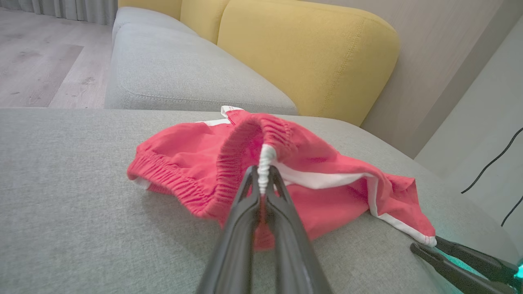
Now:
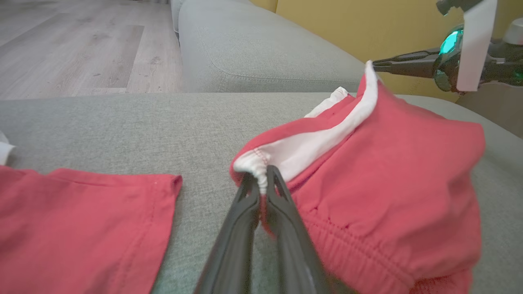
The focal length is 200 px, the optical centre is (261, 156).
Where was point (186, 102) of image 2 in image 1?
[44, 115]
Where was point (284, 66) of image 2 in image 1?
[194, 88]
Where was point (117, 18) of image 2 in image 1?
[53, 36]
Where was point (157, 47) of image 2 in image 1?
[94, 67]
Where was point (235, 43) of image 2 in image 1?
[149, 66]
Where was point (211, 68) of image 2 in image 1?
[117, 88]
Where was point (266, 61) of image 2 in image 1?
[175, 83]
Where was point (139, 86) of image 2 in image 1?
[63, 106]
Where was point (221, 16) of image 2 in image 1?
[148, 41]
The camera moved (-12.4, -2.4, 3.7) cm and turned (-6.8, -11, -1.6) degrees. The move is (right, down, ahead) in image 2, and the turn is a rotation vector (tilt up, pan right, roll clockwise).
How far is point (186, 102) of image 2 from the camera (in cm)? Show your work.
Same point in image 1: (44, 115)
Lens distortion: too large to triangulate
Depth ≈ 22.3 cm
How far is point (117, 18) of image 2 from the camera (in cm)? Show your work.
Same point in image 1: (53, 36)
Lens distortion: too large to triangulate
Depth ≈ 171.2 cm
